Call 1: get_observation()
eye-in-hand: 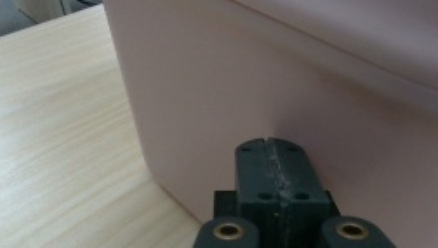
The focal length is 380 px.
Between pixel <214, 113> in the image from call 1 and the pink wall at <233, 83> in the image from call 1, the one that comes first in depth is the pink wall at <233, 83> in the image from call 1.
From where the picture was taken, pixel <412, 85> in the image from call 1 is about 3in away.
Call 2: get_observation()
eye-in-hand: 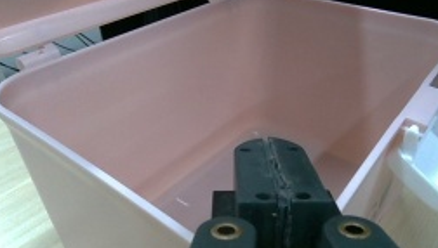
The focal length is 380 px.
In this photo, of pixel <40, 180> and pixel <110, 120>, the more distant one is pixel <110, 120>.
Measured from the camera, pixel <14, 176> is 13in away.
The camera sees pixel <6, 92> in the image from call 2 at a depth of 7in.
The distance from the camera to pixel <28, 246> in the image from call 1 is 7in.
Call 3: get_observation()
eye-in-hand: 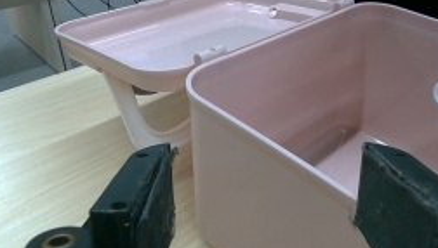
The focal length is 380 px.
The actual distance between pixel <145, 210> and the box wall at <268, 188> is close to 4in.
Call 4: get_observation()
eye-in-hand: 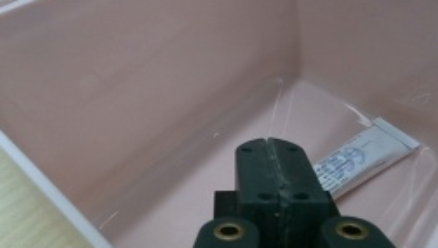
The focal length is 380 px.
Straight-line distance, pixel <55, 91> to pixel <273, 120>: 6in.
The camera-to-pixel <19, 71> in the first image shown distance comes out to 12in.
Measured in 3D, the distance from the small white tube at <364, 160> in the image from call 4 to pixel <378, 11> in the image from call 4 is 4in.
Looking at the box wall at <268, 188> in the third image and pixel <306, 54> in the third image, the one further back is pixel <306, 54> in the third image.
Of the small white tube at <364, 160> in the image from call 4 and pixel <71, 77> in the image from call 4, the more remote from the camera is the small white tube at <364, 160> in the image from call 4.
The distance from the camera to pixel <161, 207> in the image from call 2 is 11in.
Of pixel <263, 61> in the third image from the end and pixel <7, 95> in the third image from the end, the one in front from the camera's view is pixel <7, 95> in the third image from the end.
